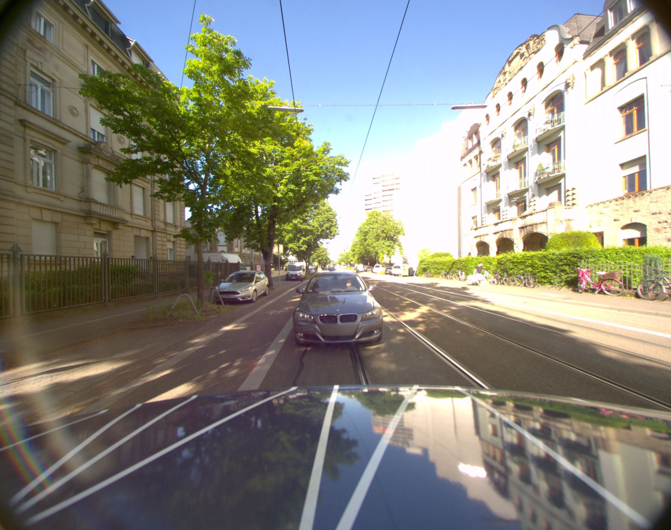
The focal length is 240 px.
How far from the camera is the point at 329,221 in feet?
143

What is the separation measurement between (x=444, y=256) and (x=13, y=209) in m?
31.5

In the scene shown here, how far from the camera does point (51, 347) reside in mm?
5076

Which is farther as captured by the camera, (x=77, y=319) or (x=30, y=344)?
(x=77, y=319)

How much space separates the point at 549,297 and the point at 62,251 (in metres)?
24.7

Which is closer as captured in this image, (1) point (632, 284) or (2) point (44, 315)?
(2) point (44, 315)

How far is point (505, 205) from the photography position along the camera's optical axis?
74.7ft

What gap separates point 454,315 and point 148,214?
22.7m

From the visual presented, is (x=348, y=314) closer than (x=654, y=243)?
Yes

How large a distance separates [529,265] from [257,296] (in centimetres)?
1516

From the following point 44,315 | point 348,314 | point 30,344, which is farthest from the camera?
point 44,315

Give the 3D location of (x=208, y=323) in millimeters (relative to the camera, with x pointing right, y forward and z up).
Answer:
(-3960, 7266, -1724)

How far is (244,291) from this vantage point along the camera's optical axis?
10616 millimetres

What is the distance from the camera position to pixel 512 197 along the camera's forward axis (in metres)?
22.1

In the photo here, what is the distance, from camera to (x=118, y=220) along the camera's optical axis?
15593 millimetres

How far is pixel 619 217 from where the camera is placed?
46.7ft

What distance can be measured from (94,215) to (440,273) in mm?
27733

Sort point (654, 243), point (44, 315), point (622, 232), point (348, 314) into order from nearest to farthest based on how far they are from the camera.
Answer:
point (348, 314) < point (44, 315) < point (654, 243) < point (622, 232)

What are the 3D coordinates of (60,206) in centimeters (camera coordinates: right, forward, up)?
(-1490, 1272, 328)

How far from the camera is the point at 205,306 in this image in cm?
907

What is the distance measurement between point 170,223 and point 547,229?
30294mm

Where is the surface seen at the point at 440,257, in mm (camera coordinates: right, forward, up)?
(12270, 27860, 1246)

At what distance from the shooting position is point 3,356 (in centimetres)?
461
